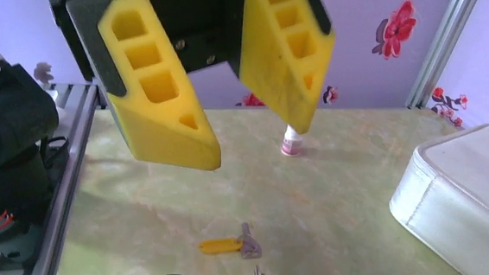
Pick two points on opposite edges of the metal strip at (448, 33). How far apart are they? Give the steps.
Physical size ≈ 4.6 cm
Opposite edges: (438, 29), (457, 38)
Size in the image = √((457 - 438)² + (38 - 29)²) = 21 px
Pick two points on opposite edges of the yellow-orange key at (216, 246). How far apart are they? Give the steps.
Physical size ≈ 4.7 cm
Opposite edges: (200, 248), (242, 243)
Size in the image = √((242 - 200)² + (248 - 243)²) = 42 px
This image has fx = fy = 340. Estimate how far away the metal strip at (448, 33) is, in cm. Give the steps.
Distance = focal length · physical size / size in the image = 340 · 4.6 / 21 = 74.5 cm
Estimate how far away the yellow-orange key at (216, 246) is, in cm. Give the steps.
Distance = focal length · physical size / size in the image = 340 · 4.7 / 42 = 38.0 cm
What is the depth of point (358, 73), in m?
0.762
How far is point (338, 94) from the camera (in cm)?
78.6
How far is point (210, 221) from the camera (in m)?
0.405
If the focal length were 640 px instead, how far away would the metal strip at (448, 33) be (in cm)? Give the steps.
Distance = focal length · physical size / size in the image = 640 · 4.6 / 21 = 140.2 cm
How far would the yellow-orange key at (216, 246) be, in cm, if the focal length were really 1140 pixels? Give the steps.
Distance = focal length · physical size / size in the image = 1140 · 4.7 / 42 = 127.6 cm
